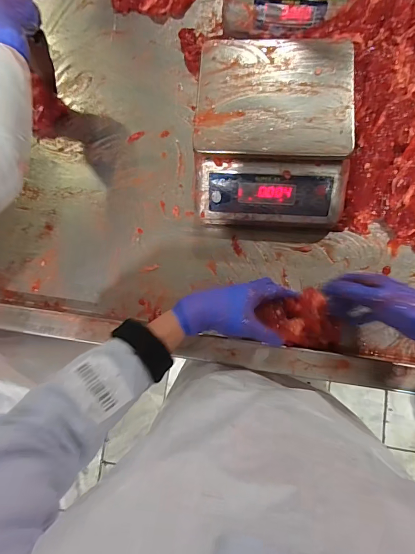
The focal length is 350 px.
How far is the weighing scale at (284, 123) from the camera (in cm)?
52.9
